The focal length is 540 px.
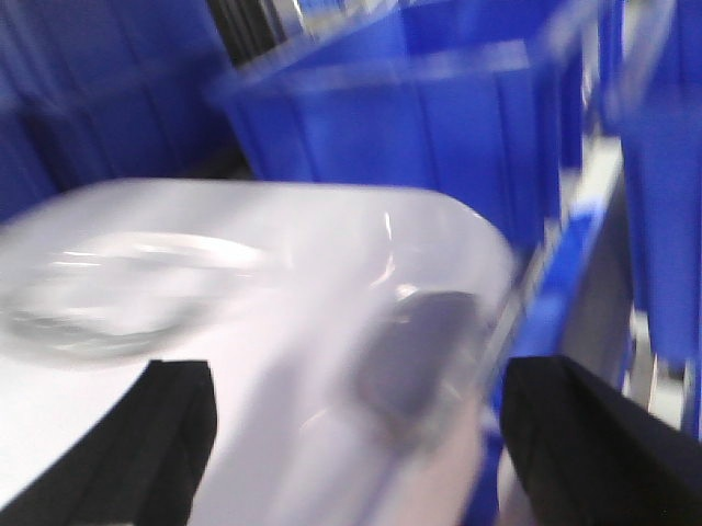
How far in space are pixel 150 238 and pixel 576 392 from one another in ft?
0.995

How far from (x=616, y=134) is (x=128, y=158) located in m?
0.616

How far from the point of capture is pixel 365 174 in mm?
515

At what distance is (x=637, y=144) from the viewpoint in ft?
0.971

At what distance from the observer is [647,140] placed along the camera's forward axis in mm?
287

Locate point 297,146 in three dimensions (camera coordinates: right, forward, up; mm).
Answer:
(-52, 535, 99)

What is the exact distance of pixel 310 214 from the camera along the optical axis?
321mm

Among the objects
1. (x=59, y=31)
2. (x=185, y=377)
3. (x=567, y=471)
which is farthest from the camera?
(x=59, y=31)

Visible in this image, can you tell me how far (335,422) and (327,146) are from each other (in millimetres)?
343

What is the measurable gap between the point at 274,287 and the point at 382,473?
12.4 centimetres

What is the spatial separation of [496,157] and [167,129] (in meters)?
0.523

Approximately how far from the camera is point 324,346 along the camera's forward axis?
25.5cm

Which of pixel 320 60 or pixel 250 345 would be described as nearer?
pixel 250 345

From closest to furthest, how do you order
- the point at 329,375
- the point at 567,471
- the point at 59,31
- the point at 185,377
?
the point at 567,471, the point at 185,377, the point at 329,375, the point at 59,31

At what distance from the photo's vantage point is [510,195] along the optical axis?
442mm

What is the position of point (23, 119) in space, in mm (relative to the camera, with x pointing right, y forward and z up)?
(-413, 691, 161)

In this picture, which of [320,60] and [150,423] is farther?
[320,60]

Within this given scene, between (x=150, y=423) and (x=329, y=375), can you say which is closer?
(x=150, y=423)

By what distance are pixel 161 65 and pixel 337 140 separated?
1.201 ft

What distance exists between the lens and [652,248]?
1.036 ft

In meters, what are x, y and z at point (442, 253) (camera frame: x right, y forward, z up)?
(0.048, 0.281, -0.004)

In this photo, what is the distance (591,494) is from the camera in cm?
7.6

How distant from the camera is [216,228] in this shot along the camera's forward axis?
0.333m
